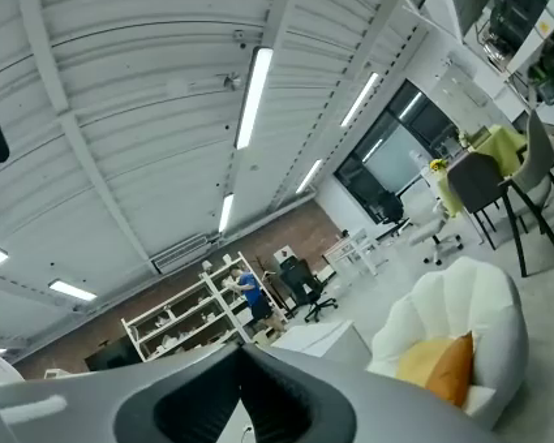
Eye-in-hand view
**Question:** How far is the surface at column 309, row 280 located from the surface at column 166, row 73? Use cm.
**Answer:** Approximately 326.5 centimeters.

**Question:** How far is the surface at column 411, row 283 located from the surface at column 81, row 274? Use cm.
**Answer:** Approximately 489.3 centimeters.

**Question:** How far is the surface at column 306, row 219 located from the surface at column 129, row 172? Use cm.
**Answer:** Approximately 491.9 centimeters.

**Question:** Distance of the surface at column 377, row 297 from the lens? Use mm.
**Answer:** It's about 2410 millimeters away.

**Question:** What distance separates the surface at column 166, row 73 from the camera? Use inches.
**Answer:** Looks like 56.3 inches.

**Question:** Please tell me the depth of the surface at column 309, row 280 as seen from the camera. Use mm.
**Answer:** Roughly 3177 millimeters from the viewpoint.

